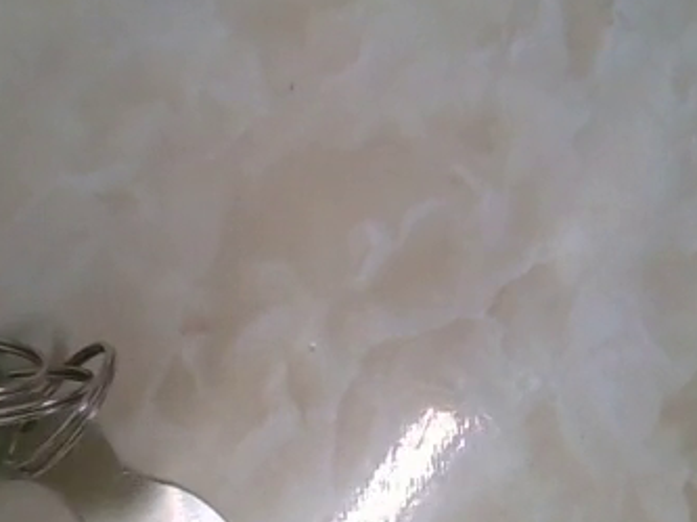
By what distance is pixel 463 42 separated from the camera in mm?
173

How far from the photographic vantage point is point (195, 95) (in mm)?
145

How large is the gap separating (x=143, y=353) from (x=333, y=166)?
0.164 ft

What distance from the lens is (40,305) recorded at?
0.129 metres

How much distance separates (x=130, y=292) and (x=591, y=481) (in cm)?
10.5

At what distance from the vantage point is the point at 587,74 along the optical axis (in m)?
0.187

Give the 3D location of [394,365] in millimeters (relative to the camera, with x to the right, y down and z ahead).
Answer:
(8, 20, 158)

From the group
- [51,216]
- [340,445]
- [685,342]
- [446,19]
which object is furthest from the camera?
[685,342]

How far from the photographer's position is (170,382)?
0.451 feet

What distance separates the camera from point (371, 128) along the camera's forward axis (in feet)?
0.528

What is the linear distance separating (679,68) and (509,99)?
49 millimetres

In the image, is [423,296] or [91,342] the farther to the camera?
[423,296]

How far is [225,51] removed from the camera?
148 millimetres

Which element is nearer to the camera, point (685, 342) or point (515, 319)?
point (515, 319)

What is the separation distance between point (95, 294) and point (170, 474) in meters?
0.033

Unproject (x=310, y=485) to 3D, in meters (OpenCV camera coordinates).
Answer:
(-0.007, 0.040, 0.148)

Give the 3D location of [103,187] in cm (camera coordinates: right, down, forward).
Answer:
(-4.1, -1.2, 13.5)

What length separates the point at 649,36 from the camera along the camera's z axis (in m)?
0.197

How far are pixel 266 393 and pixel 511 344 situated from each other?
5.4 centimetres

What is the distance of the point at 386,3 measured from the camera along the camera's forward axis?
16.5cm

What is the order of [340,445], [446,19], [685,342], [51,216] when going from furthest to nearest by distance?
1. [685,342]
2. [446,19]
3. [340,445]
4. [51,216]

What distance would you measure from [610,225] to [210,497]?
0.104 m

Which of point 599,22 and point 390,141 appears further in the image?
point 599,22
